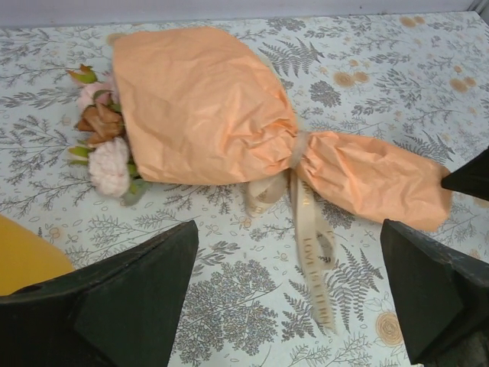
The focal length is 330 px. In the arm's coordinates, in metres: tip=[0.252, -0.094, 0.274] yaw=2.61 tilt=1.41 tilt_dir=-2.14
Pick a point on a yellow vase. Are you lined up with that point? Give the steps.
Yellow vase: at (16, 260)
Spot straight below the gripper: (239, 320)
Gap right in the image ≈ -0.181 m
Gap up in the image ≈ 0.018 m
Image right, in the arm's axes = (cos(yaw), sin(yaw)) = (cos(2.61), sin(2.61)) = (-0.862, 0.507)
Image up, in the arm's axes = (-sin(yaw), cos(yaw)) = (-0.507, -0.862)
Move = gap right × image right + gap up × image up = -0.181 × (-0.862, 0.507) + 0.018 × (-0.507, -0.862) = (0.147, -0.107) m
New position = tip + move = (0.252, -0.094) + (0.147, -0.107) = (0.399, -0.201) m
Distance to move = √(0.147² + (-0.107)²) = 0.182 m
Lined up (within 0.02 m)? 0.182 ≥ 0.02, so no
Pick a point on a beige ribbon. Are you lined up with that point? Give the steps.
Beige ribbon: at (268, 189)
Spot straight below the gripper: (239, 320)
Gap right in the image ≈ 0.025 m
Gap up in the image ≈ 0.171 m
Image right, in the arm's axes = (cos(yaw), sin(yaw)) = (cos(2.61), sin(2.61)) = (-0.862, 0.507)
Image up, in the arm's axes = (-sin(yaw), cos(yaw)) = (-0.507, -0.862)
Move = gap right × image right + gap up × image up = 0.025 × (-0.862, 0.507) + 0.171 × (-0.507, -0.862) = (-0.108, -0.135) m
New position = tip + move = (0.252, -0.094) + (-0.108, -0.135) = (0.144, -0.229) m
Distance to move = √((-0.108)² + (-0.135)²) = 0.173 m
Lined up (within 0.02 m)? 0.173 ≥ 0.02, so no
